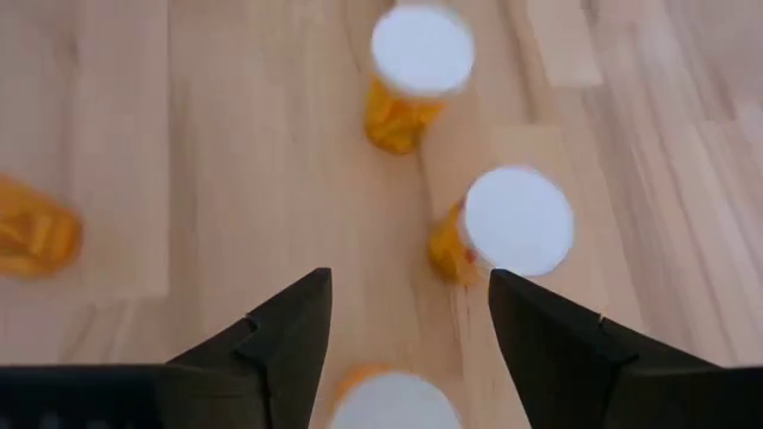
### If a curtain were drawn across the photo starting from the left edge, would the orange bottle at column 41, row 228 be hidden before the centre is?
1. yes
2. no
1. yes

### If the round white cap at column 396, row 400 and the orange bottle at column 41, row 228 swapped places, which way would the round white cap at column 396, row 400 have to move across the image, right or left?
1. left
2. right
1. left

### If a level laser beam moves downward across the image from its top, which of the round white cap at column 396, row 400 or the orange bottle at column 41, row 228 does it cross first?
1. the orange bottle
2. the round white cap
1. the orange bottle

